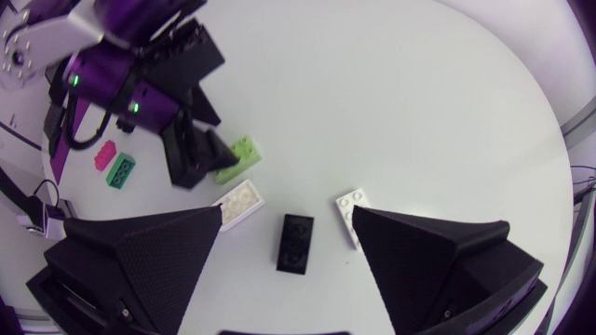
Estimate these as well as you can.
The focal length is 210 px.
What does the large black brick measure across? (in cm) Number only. 3.0
